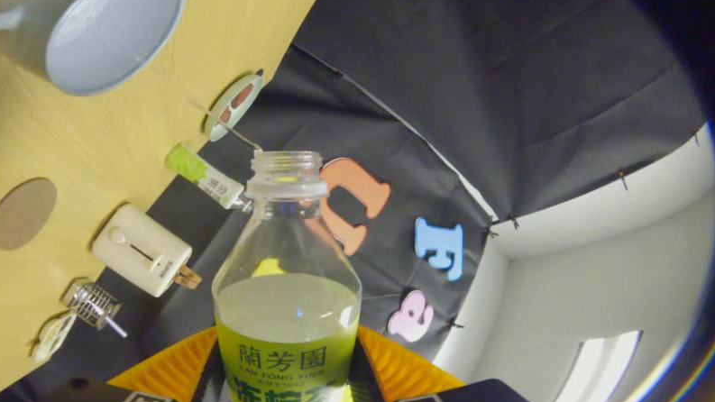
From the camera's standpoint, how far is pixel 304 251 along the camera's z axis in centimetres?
10.5

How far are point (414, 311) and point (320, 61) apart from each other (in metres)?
1.20

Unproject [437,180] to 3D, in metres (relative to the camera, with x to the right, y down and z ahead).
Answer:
(0.368, -0.105, 1.284)

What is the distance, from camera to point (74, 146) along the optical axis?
18.1 cm

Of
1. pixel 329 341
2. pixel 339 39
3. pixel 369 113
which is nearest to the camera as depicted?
pixel 329 341

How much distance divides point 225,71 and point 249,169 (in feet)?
1.40

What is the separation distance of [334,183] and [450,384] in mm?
914

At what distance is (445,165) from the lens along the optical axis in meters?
1.32

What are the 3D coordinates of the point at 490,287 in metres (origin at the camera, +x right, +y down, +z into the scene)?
(0.885, 0.600, 1.639)

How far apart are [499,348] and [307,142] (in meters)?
1.89

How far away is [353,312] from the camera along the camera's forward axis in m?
0.11

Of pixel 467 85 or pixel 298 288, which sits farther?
pixel 467 85

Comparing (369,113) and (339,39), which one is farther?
(369,113)

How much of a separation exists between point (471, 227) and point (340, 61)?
1084 mm

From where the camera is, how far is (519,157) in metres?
1.12

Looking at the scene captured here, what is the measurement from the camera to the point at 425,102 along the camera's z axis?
1030 millimetres

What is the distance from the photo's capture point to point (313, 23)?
0.82 metres

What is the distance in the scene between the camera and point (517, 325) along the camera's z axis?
62.03 inches

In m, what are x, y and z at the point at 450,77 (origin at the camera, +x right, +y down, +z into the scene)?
(0.353, -0.489, 0.903)

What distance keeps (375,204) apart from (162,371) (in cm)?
102.0

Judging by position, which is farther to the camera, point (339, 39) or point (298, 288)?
point (339, 39)

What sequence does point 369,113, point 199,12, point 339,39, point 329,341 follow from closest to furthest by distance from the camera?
1. point 329,341
2. point 199,12
3. point 339,39
4. point 369,113

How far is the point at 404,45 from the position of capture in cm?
83.3
